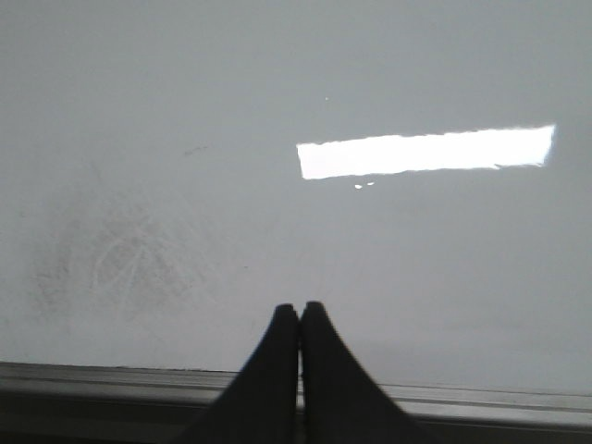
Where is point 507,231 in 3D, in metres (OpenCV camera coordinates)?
(0.130, 0.012, 0.286)

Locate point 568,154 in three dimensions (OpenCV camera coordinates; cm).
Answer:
(17.3, -3.7, 29.4)

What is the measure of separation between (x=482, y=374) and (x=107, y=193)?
0.968 feet

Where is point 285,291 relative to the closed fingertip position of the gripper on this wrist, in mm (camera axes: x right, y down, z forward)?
(-10, 21, 186)

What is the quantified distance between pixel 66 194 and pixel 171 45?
15.4 centimetres

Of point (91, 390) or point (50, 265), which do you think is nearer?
point (91, 390)

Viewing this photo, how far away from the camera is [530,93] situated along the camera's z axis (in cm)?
31.2

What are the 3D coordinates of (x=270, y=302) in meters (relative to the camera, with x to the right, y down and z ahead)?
(-0.020, 0.060, 0.303)

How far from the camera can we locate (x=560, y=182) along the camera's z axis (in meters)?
0.29

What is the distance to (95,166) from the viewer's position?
372mm

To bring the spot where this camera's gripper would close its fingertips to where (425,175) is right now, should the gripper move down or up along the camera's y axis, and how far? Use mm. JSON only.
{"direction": "up", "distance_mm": 57}

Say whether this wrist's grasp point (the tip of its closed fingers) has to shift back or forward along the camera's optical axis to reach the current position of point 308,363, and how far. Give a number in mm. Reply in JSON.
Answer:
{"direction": "back", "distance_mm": 29}

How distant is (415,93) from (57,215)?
0.958 ft

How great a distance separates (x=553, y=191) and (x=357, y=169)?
0.12 metres

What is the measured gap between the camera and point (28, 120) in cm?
40.2

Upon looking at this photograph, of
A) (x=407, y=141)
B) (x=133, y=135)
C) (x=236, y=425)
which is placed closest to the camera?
(x=236, y=425)

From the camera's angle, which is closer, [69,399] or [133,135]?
[69,399]

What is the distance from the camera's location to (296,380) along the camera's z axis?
0.08 m

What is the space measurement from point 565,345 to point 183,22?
378 mm

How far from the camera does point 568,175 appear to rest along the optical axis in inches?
11.39

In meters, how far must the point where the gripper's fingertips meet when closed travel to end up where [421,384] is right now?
0.18

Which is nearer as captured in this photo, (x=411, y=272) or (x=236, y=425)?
(x=236, y=425)

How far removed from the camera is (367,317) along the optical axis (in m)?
0.29

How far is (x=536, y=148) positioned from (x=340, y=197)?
0.13m

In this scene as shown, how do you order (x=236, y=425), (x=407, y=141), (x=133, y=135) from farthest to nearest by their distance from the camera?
(x=133, y=135)
(x=407, y=141)
(x=236, y=425)

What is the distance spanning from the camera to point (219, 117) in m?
0.36

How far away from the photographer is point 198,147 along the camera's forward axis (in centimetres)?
35.7
